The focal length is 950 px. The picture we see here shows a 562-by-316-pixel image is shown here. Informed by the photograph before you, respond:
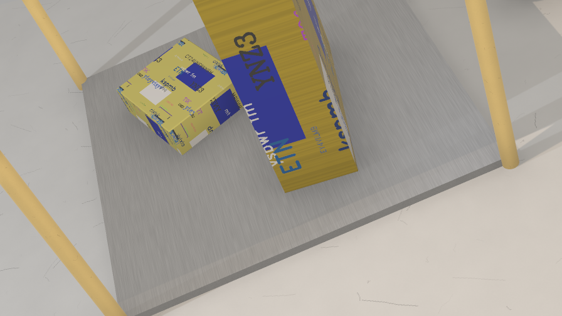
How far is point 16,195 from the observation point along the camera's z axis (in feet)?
1.849

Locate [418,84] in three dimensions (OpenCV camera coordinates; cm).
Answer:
(10.7, -5.7, 73.5)

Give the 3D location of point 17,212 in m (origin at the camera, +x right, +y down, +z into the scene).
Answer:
(-0.220, 0.046, 0.793)

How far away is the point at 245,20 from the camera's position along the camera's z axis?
1.933ft

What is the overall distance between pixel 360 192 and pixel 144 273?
0.550ft

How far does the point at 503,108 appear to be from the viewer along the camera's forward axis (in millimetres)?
619

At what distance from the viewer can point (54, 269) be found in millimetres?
734

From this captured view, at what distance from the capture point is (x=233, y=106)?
2.544 ft

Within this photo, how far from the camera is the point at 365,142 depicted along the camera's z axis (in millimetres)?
711

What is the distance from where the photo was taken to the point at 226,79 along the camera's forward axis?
30.21 inches

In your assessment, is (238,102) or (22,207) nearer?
(22,207)

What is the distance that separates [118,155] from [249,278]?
0.621 feet

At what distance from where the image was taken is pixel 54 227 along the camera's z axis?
23.28 inches

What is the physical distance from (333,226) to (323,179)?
0.145 ft

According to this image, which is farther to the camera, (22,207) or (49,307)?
(49,307)

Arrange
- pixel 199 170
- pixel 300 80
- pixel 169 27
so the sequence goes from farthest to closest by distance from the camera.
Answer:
pixel 169 27
pixel 199 170
pixel 300 80

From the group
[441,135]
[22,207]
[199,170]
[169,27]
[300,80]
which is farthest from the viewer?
[169,27]

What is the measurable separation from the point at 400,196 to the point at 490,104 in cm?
9.4

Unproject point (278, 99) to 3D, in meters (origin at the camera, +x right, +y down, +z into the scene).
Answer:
(-0.002, -0.039, 0.637)

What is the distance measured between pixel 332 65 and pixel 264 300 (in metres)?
0.212

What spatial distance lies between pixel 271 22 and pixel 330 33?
226mm

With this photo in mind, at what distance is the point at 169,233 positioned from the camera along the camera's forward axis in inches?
28.01

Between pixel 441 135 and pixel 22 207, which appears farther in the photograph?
pixel 441 135
